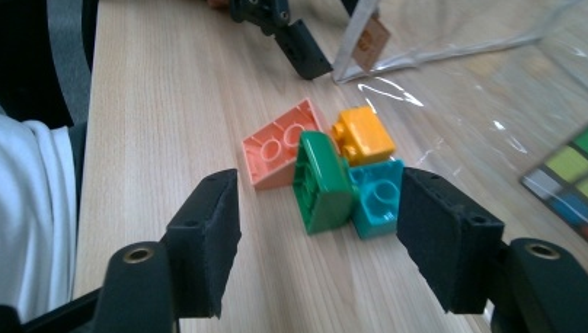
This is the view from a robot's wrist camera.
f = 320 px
(1) between the orange block at (x=277, y=150) and the spot at (x=419, y=323) which is further from camera
Solution: the orange block at (x=277, y=150)
(2) From the camera's point of view, is the spot at (x=392, y=144) more than 8 centimetres away? True or false?
Solution: true
(3) Give me the depth of the spot at (x=354, y=242).
Solution: approx. 16.6 centimetres
(4) If you stretched a string from the orange block at (x=277, y=150) straight to the spot at (x=354, y=242), how long would it be?
Solution: approx. 6.4 centimetres
(5) The spot at (x=128, y=160) or the spot at (x=478, y=26): which one is farther away from the camera?
Solution: the spot at (x=478, y=26)
